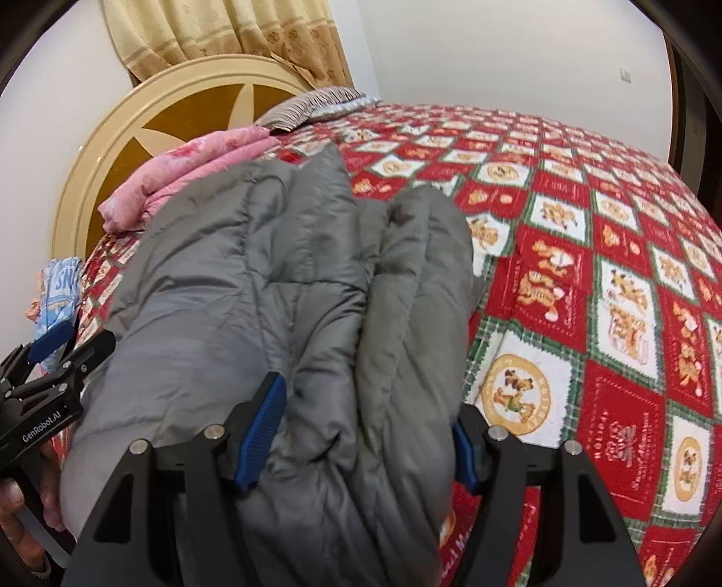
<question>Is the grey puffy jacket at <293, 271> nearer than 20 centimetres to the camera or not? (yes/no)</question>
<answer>yes</answer>
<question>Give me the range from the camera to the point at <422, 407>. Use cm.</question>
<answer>I'd estimate 8.6 centimetres.</answer>
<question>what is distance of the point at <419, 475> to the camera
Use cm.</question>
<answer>About 7.3 centimetres.</answer>
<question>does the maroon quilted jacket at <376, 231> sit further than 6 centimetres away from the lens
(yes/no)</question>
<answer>The camera can't see the maroon quilted jacket from here.</answer>
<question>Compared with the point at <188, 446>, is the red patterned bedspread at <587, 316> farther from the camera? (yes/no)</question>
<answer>yes</answer>
